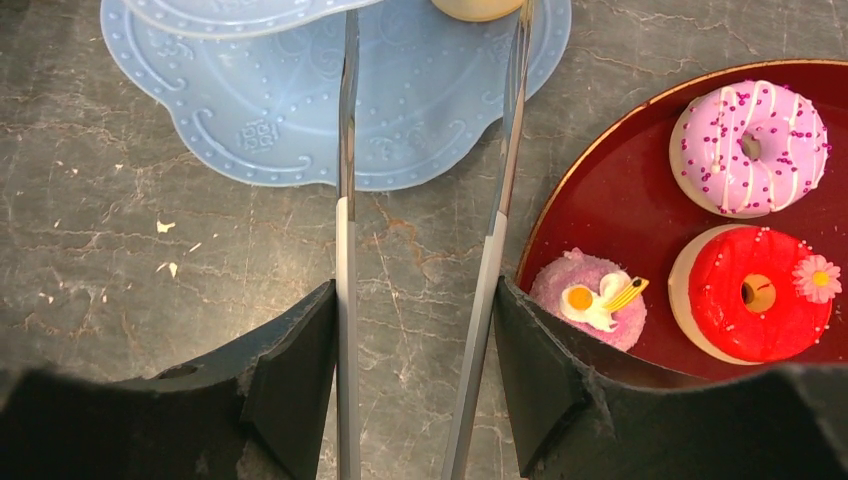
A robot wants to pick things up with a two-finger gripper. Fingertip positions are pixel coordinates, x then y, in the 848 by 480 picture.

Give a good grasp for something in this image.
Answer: [[561, 345], [633, 245]]

